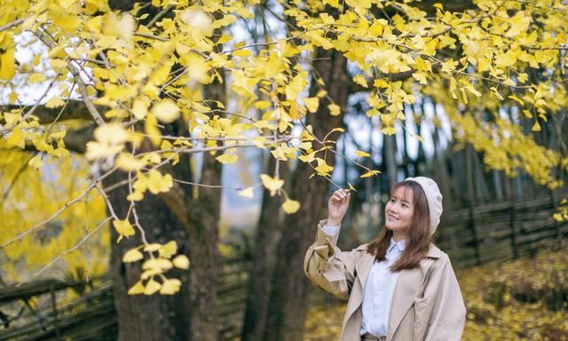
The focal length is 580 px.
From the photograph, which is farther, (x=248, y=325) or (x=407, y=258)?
(x=248, y=325)

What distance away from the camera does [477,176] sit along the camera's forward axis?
35.4ft

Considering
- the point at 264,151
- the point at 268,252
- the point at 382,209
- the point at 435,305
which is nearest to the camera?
the point at 435,305

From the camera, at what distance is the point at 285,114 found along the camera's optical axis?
200 cm

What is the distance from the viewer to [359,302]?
2781 millimetres

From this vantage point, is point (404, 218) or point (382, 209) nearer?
point (404, 218)

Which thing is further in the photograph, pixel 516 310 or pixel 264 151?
pixel 264 151

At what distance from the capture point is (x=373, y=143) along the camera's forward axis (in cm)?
1132

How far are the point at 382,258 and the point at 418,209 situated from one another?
0.99 ft

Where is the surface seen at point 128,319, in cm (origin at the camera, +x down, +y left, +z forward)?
(119, 125, 468)

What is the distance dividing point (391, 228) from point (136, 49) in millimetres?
1449

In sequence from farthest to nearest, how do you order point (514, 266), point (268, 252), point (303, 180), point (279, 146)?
1. point (514, 266)
2. point (268, 252)
3. point (303, 180)
4. point (279, 146)

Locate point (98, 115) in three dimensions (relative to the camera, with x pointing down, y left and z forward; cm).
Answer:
(-20, 69, 216)

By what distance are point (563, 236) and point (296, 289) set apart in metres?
2.60

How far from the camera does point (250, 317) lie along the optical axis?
18.8 feet

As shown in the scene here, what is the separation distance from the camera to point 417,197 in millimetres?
2818

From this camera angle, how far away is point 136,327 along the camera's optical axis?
15.2ft

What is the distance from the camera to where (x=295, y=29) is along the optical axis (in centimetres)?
450

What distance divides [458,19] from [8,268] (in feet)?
18.3

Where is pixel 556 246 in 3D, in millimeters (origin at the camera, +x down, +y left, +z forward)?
(759, -2730, 5852)

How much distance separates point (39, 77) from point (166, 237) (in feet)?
8.38

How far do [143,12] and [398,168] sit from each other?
7.59 meters

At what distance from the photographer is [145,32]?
8.82ft
